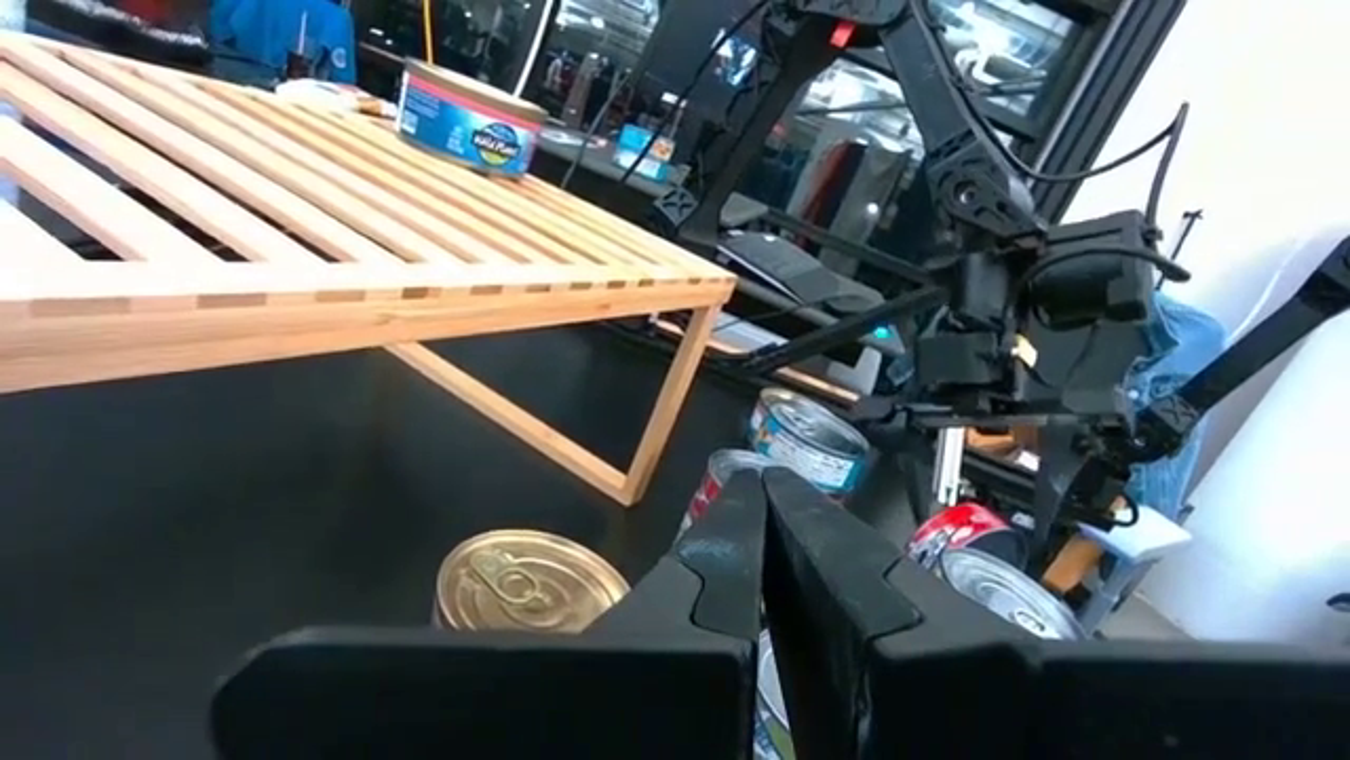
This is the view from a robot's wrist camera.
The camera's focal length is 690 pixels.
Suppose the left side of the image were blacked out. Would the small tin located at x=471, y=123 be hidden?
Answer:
yes
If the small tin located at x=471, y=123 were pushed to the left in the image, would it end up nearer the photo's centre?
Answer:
no
